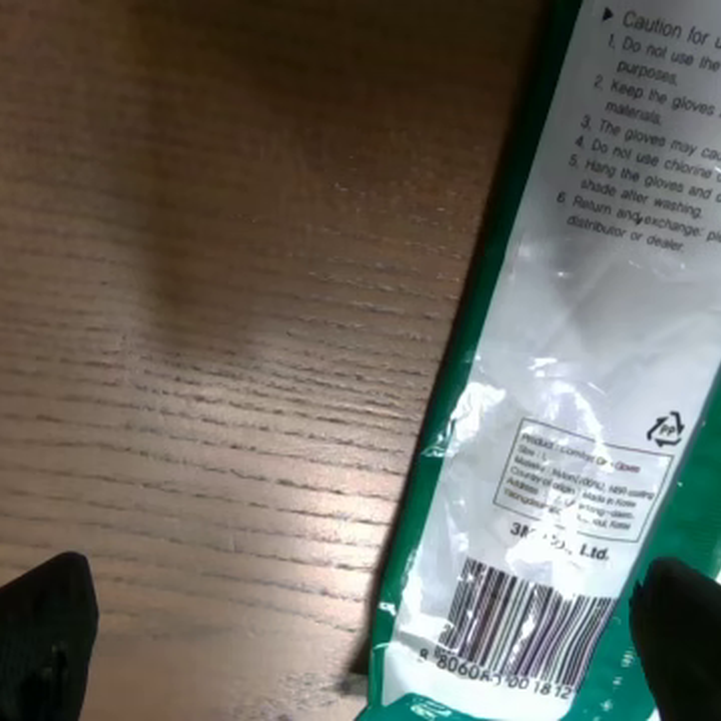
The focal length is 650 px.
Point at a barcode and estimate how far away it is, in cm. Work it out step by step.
Pixel: (523, 631)
Endpoints: (452, 608), (590, 647)
Span in pixels = √((590 − 452)² + (647 − 608)²) = 143 px
True span ≈ 3.5 cm
Depth = focal length × true span / span in pixels = 650 × 3.5 / 143 = 15.9 cm
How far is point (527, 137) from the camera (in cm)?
12.3
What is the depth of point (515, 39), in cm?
12.3
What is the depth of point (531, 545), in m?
0.150
